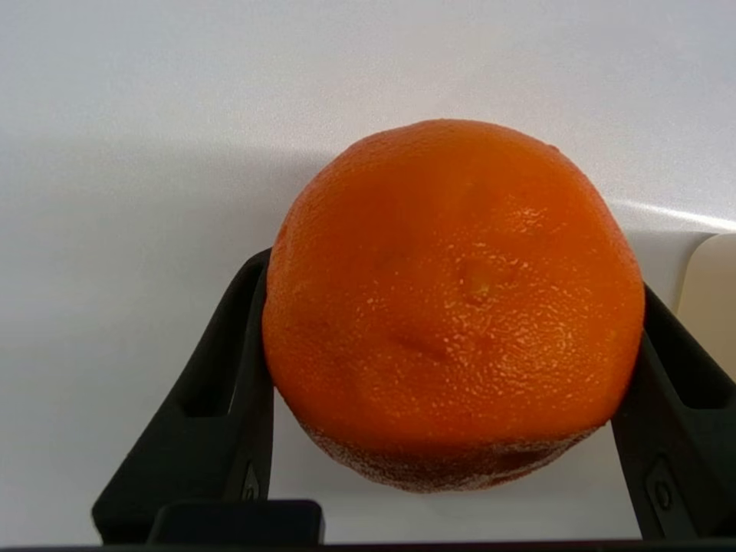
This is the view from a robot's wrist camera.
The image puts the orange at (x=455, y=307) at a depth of 7 cm.
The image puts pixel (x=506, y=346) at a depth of 7 cm.
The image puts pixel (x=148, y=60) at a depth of 14 cm.
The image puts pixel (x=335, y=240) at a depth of 8 cm.
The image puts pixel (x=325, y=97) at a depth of 14 cm.
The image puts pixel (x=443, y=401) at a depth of 7 cm.
